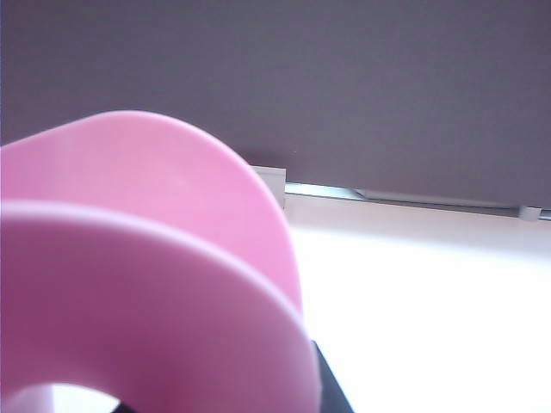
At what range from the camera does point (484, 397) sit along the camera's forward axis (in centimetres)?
27.0

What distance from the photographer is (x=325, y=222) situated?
1.644 feet

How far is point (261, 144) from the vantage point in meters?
0.533

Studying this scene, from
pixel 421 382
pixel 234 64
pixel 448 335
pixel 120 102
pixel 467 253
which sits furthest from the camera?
pixel 120 102

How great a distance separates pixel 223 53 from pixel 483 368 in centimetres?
42.5

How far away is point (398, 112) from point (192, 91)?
26.4cm

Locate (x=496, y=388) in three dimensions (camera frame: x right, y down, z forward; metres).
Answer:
(0.153, 0.130, 0.277)

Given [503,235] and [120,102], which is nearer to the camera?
[503,235]

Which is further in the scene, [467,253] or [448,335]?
[467,253]

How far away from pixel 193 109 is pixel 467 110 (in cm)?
34.5

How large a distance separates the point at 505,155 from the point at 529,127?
0.040m

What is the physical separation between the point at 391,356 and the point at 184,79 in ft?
1.326

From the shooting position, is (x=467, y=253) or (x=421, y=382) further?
(x=467, y=253)

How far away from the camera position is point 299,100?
19.48 inches

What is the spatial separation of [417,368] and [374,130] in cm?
29.9

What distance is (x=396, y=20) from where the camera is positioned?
1.430ft

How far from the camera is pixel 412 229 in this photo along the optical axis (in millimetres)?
490

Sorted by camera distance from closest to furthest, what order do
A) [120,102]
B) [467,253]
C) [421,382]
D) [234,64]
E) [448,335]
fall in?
1. [421,382]
2. [448,335]
3. [467,253]
4. [234,64]
5. [120,102]

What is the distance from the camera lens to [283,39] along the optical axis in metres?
0.464

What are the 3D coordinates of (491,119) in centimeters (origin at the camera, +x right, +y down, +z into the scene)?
(25.0, -10.2, 46.8)

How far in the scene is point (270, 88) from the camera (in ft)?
1.619

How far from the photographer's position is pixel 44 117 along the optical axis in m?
0.570

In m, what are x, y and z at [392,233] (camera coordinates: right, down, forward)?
(0.137, 0.035, 0.479)
